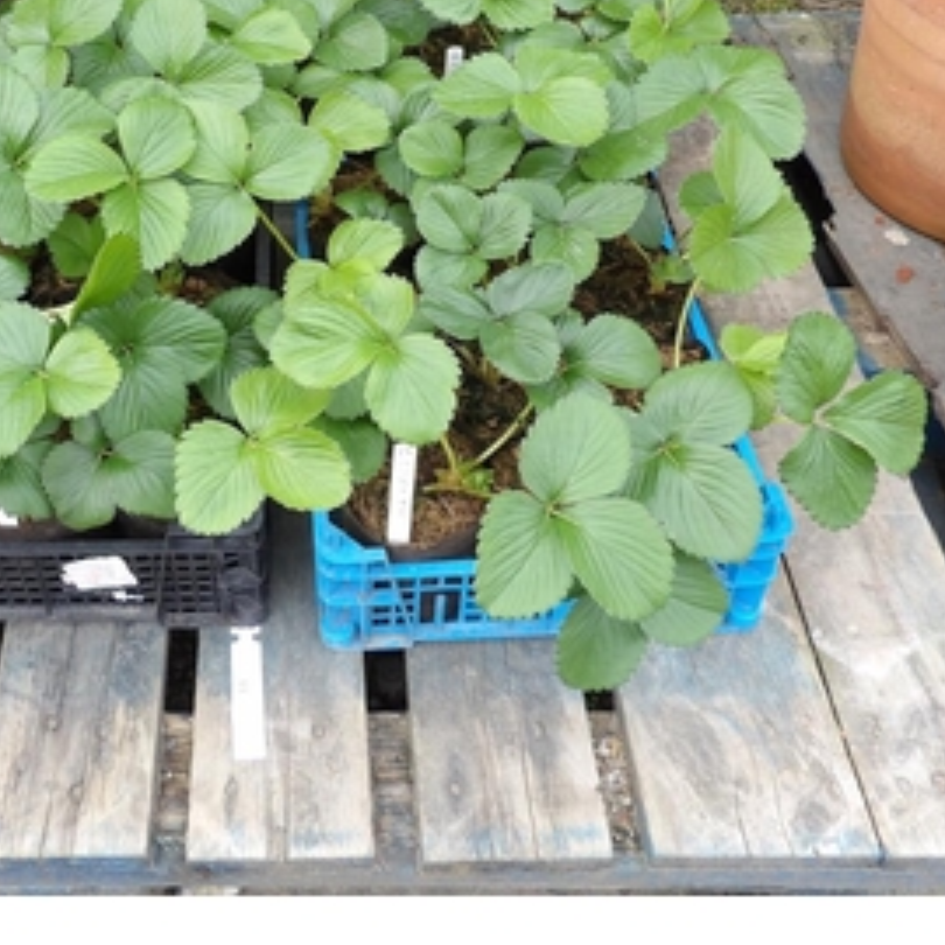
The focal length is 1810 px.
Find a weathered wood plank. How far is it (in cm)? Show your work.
Location: (292, 736)
Opposite edges: (278, 859), (292, 516)
Span in pixels = √((292 − 278)² + (859 − 516)²) = 343 px
Physical span ≈ 20.2 cm
Distance = focal length × physical span / span in pixels = 1810 × 20.2 / 343 = 106.6 cm
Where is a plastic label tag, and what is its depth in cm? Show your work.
Location: (246, 698)
Opposite edges: (243, 631), (250, 761)
Span in pixels = √((250 − 243)² + (761 − 631)²) = 130 px
Physical span ≈ 7.8 cm
Distance = focal length × physical span / span in pixels = 1810 × 7.8 / 130 = 108.6 cm
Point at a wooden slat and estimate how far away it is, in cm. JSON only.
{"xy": [904, 656], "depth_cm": 111.2}
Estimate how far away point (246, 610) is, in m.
1.11
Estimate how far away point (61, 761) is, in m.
1.07
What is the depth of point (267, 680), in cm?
110.3
